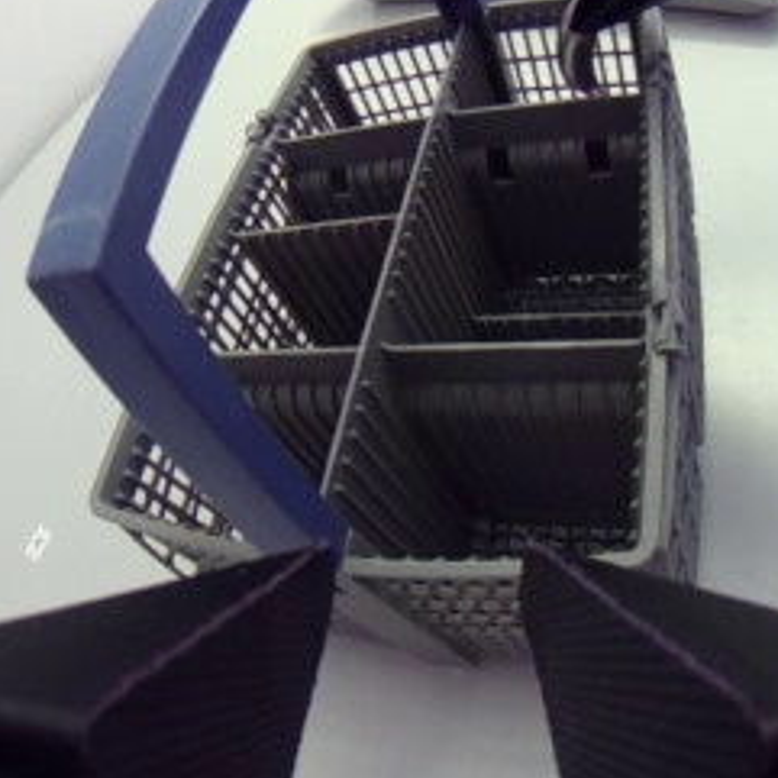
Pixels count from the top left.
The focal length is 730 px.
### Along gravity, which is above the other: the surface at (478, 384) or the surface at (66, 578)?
surface at (478, 384)

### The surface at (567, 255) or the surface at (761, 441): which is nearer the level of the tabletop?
surface at (761, 441)

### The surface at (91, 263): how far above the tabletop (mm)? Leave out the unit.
203

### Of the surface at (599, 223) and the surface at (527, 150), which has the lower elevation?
surface at (599, 223)

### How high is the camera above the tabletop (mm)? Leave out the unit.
255

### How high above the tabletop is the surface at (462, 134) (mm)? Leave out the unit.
105

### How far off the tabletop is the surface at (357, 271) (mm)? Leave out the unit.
87

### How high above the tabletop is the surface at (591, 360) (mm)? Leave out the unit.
106

